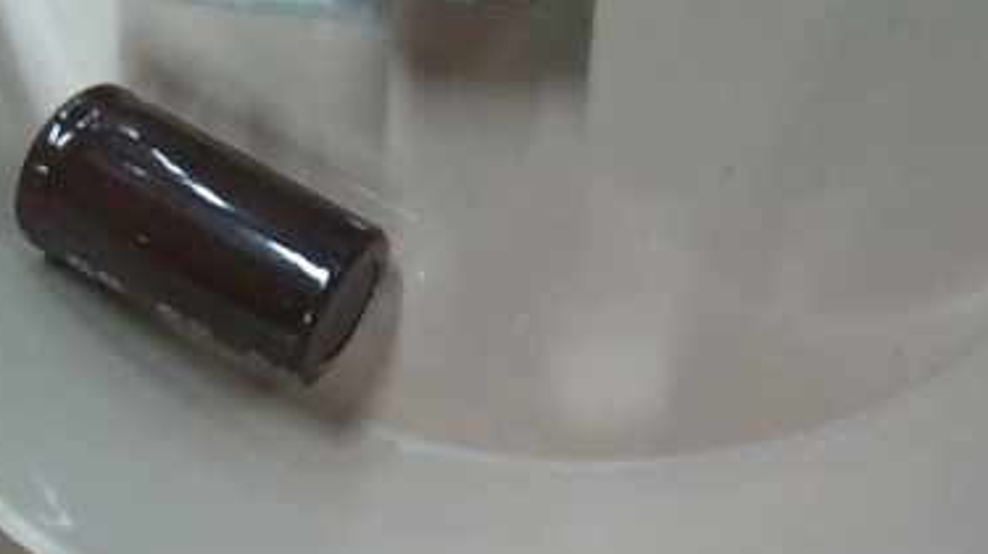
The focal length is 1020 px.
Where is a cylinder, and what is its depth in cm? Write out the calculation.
Pixel: (143, 201)
Opposite edges: (154, 309), (238, 151)
Size in the image = sqrt((238 - 154)^2 + (309 - 151)^2) = 179 px
Physical size ≈ 2.9 cm
Depth = focal length * physical size / size in the image = 1020 * 2.9 / 179 = 16.5 cm
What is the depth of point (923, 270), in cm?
18.5
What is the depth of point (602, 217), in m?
0.19
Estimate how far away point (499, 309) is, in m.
0.19
